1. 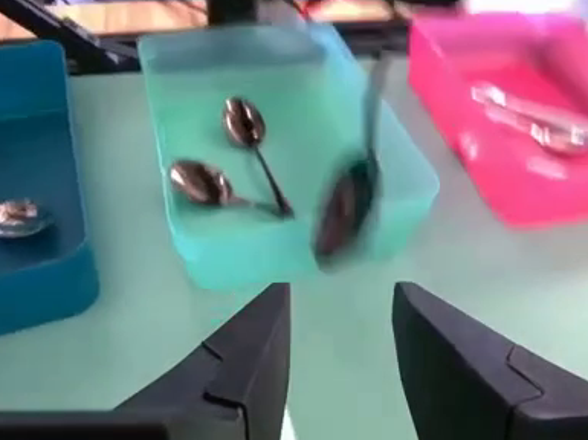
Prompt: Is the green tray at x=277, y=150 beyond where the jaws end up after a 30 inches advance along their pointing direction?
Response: no

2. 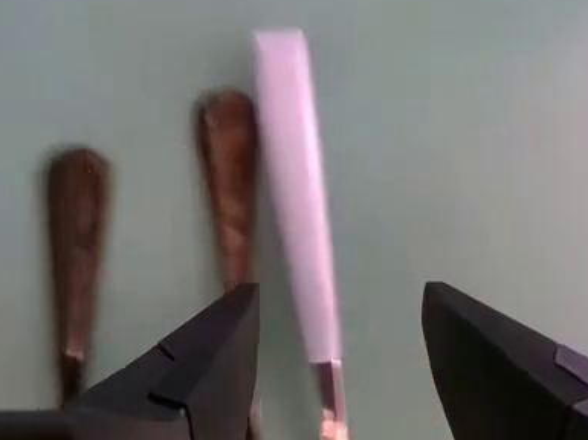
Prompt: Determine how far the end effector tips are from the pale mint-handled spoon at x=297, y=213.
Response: 1.4 inches

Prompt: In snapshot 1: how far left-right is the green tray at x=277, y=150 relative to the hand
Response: left by 1.5 inches

